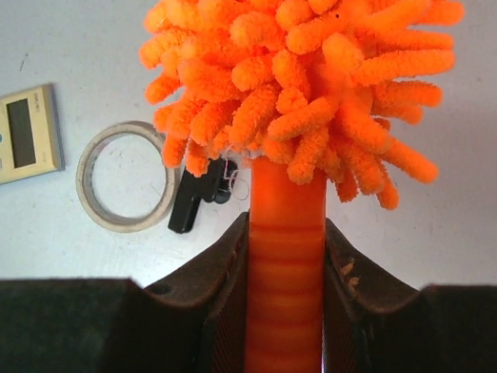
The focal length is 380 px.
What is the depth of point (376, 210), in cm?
28.9
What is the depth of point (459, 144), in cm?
28.1
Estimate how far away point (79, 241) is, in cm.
33.1
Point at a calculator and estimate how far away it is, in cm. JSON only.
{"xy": [24, 147], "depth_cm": 33.0}
